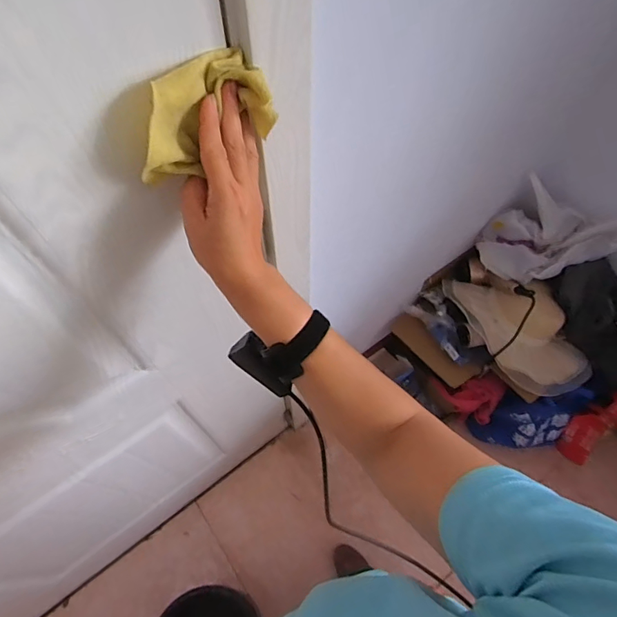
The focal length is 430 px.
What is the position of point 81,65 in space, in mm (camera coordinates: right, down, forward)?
(-149, -160, 268)

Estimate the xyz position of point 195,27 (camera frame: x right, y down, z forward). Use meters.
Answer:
(-0.081, -0.203, 0.296)

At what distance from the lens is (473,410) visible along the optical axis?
130.4cm

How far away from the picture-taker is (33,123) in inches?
10.95

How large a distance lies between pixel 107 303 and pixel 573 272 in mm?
1087

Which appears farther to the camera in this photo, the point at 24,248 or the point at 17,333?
the point at 17,333

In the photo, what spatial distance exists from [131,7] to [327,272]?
113.6 cm

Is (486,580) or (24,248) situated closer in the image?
(486,580)

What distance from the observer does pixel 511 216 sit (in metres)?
1.13

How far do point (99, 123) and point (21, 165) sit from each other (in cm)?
6.3

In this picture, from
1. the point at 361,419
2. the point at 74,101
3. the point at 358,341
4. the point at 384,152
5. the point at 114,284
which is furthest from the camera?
the point at 358,341

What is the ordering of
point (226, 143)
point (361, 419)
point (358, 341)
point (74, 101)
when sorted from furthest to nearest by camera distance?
1. point (358, 341)
2. point (361, 419)
3. point (226, 143)
4. point (74, 101)

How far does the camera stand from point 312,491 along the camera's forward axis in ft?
4.28

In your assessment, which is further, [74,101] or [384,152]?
[384,152]

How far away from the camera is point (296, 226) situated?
1.789ft

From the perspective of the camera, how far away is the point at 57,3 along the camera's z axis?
9.42 inches

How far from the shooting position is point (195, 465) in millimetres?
1078

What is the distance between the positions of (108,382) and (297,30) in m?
0.49

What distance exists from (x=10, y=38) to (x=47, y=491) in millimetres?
702

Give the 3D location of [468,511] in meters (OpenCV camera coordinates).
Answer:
(0.103, 0.130, 0.285)

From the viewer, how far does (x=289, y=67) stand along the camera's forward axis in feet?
1.17

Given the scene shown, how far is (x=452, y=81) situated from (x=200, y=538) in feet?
4.65

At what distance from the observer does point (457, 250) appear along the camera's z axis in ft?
3.95
